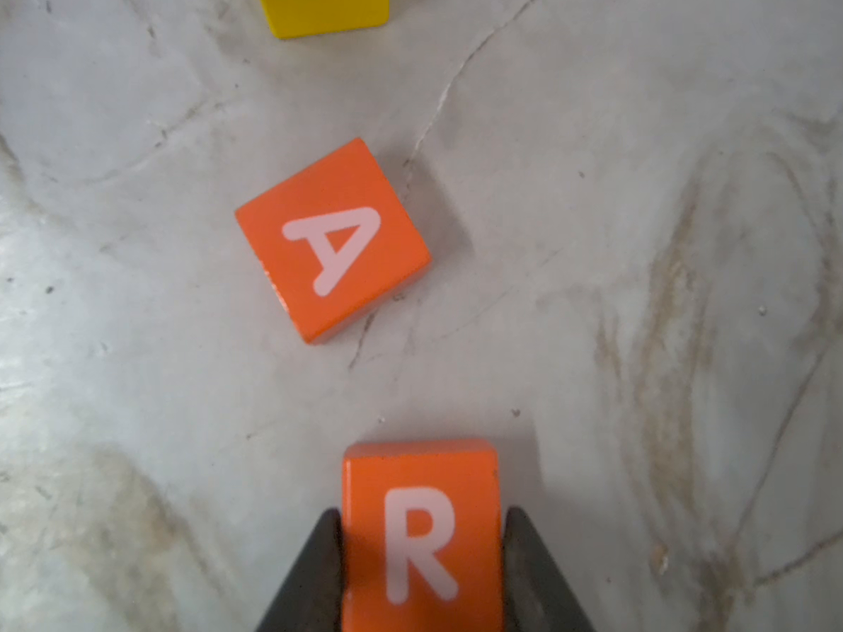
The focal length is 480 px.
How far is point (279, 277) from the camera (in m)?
0.091
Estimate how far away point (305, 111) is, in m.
0.114
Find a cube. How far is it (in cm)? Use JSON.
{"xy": [337, 243], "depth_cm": 9.3}
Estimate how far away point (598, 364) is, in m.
0.108
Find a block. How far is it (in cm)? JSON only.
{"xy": [422, 491], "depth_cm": 8.7}
